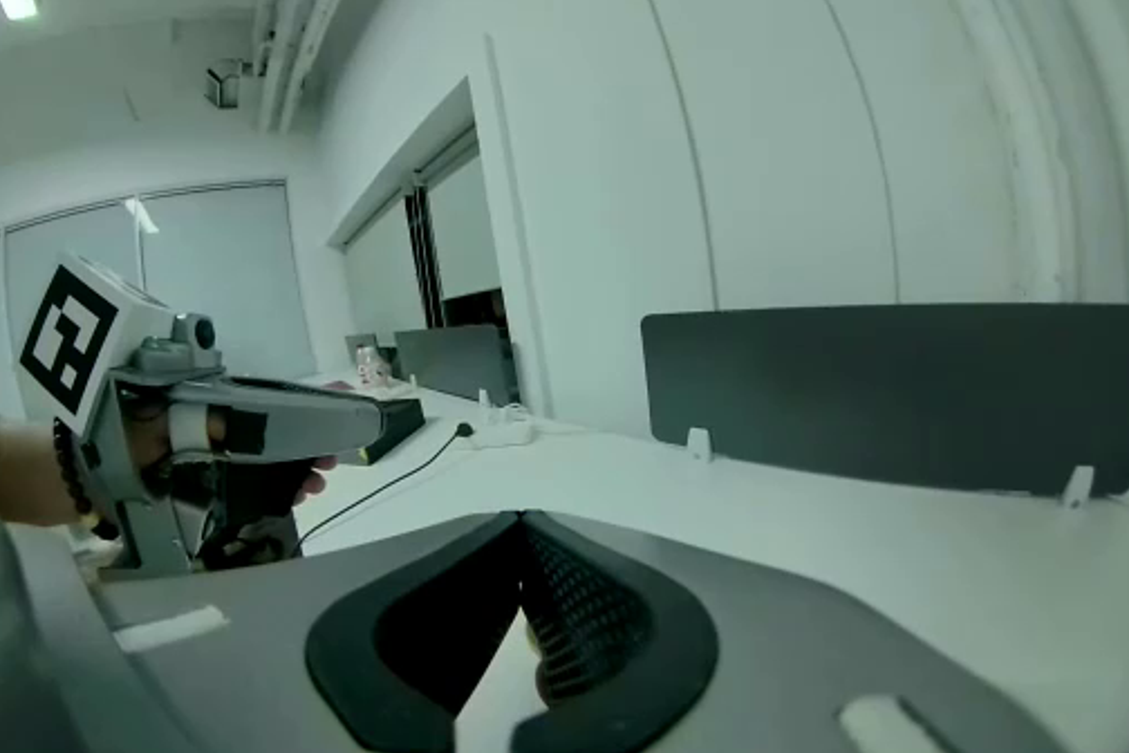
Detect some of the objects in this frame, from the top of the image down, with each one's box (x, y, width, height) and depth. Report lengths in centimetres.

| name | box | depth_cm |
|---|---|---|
| dark gray desk divider | [394, 325, 126, 81] | 108.6 |
| white power strip | [466, 419, 69, 29] | 74.4 |

